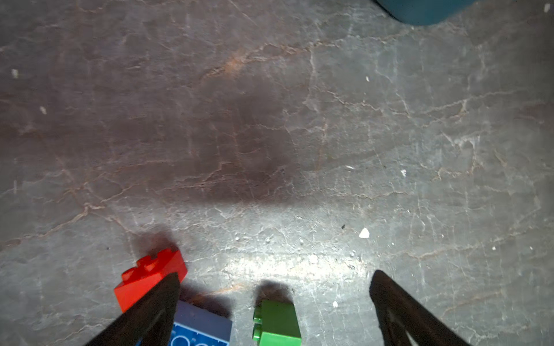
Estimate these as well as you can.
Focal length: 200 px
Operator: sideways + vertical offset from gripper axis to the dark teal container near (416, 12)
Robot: 10.3 cm to the right, 12.0 cm up
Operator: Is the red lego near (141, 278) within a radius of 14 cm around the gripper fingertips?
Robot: yes
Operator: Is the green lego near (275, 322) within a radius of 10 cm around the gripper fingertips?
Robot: yes
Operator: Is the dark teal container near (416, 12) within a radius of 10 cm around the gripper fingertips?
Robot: no
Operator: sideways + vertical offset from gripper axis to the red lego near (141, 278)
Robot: 8.6 cm to the left, 2.7 cm down
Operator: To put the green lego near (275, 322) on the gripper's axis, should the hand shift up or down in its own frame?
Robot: down
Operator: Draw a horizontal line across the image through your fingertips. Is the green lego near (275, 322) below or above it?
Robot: below
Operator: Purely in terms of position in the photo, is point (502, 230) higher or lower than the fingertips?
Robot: higher
